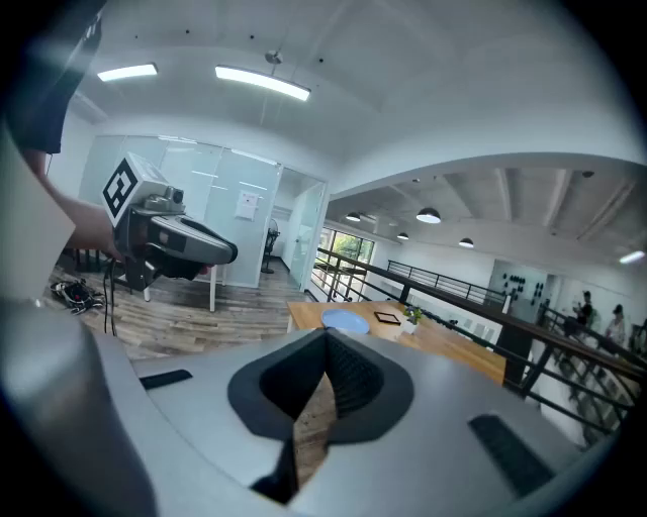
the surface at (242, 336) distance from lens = 1.408 metres
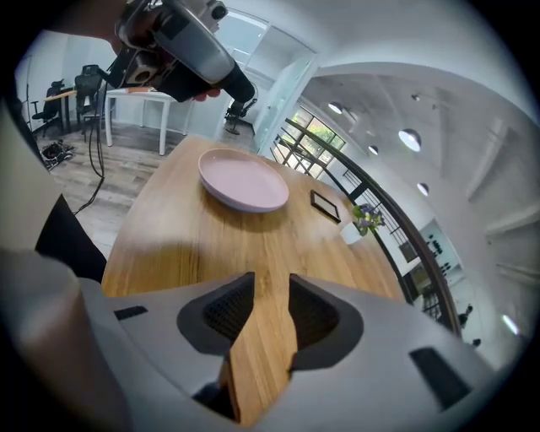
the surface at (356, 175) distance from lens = 0.908 metres
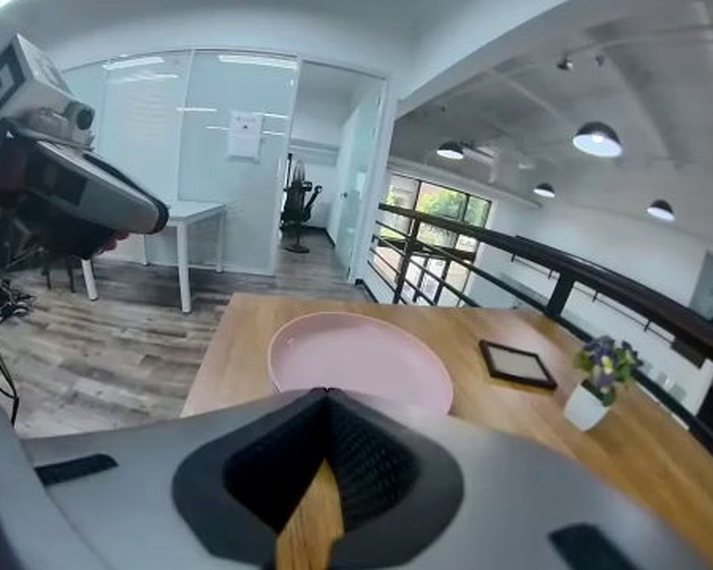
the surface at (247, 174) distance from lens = 2.134 metres
